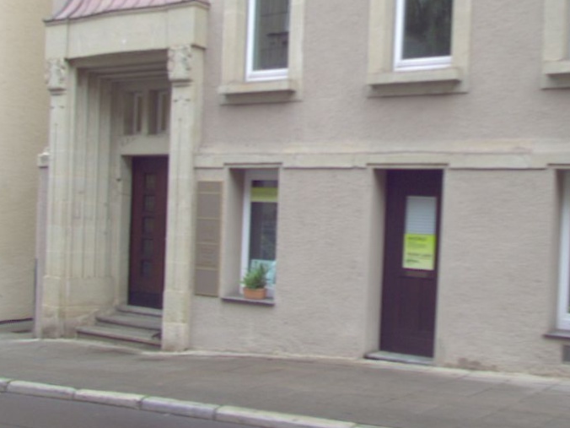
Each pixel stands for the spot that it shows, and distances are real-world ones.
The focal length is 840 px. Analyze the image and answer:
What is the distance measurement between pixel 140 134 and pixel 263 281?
3939 mm

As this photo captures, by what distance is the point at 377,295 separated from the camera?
10.2 meters

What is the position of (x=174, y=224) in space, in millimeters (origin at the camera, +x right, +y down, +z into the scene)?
(-1527, 146, 11791)

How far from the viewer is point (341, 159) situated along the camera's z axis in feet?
33.7

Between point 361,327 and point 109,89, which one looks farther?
point 109,89

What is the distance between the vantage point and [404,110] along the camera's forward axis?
9.88 m

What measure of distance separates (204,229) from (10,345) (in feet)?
12.0

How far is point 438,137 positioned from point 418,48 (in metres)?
2.21

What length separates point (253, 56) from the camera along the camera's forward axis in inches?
457

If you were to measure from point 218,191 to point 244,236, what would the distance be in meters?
0.72

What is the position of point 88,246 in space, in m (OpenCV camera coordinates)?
(-3.09, 0.50, 13.47)

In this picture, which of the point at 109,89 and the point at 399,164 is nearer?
the point at 399,164

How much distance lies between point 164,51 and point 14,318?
7211 millimetres

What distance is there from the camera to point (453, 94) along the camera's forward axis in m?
9.51

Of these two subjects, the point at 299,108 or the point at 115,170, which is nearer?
the point at 299,108

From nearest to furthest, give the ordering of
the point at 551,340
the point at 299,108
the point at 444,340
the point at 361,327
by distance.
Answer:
1. the point at 551,340
2. the point at 444,340
3. the point at 361,327
4. the point at 299,108

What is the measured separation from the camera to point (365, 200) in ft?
33.1

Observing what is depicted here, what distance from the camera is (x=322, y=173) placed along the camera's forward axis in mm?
10456

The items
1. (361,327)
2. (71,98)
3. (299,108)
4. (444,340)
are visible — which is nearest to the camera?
(444,340)

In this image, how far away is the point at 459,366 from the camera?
9303mm

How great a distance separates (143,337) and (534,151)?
6536mm

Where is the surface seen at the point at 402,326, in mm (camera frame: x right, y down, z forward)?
(1437, 1322, 10137)

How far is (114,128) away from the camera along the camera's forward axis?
13689 mm
